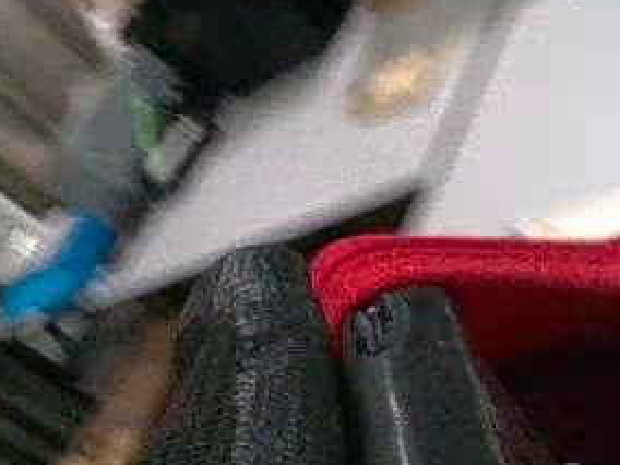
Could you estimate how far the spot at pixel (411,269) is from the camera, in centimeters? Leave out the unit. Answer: 8.8
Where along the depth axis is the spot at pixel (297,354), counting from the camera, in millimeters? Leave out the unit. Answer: 73
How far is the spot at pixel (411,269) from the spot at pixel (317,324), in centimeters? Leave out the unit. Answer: 1.4
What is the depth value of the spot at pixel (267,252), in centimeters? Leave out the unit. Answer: 8.8
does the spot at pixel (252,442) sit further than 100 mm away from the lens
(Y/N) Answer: N
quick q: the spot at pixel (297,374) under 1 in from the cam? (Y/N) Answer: N
